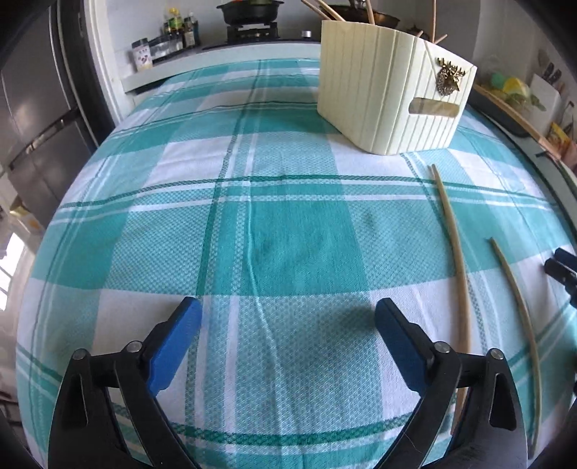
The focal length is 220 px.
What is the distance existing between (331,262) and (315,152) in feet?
0.376

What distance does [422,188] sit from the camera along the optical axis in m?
0.169

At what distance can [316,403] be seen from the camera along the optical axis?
0.280 feet

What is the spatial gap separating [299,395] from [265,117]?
27.0 centimetres

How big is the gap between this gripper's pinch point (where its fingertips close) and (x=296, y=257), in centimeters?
2.5

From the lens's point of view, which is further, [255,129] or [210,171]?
[255,129]

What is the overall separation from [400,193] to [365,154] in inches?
2.25

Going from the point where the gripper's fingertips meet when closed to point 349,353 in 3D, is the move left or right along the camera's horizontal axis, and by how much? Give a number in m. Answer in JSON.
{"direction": "right", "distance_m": 0.032}

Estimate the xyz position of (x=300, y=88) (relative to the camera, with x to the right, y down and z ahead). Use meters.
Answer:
(0.023, -0.252, 0.311)

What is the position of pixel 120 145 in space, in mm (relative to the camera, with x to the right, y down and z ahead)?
(-237, -133, 230)

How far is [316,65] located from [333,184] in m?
0.462

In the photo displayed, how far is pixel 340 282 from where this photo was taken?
0.123 metres

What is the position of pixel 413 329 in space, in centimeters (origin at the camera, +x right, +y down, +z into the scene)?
(5.3, 3.8, 7.7)

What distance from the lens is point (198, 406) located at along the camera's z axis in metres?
0.082

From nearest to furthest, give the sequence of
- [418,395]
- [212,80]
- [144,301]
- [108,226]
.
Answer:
1. [418,395]
2. [144,301]
3. [108,226]
4. [212,80]

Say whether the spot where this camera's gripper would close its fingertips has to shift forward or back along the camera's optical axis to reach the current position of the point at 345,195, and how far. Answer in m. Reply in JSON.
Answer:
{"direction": "forward", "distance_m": 0.032}

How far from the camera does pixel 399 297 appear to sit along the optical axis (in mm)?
116

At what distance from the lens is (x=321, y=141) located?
207 millimetres

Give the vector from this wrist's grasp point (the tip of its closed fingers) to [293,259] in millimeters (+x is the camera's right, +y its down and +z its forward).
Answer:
(4, -23, 1)

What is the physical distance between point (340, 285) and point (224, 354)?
0.073m

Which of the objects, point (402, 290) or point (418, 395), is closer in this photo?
point (418, 395)

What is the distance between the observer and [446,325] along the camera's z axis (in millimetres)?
102

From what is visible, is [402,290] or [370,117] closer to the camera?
[402,290]

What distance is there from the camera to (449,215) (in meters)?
0.149

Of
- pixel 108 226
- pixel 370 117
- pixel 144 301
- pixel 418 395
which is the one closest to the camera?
pixel 418 395

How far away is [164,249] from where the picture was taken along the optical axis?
0.135m

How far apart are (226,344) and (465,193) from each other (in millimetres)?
245
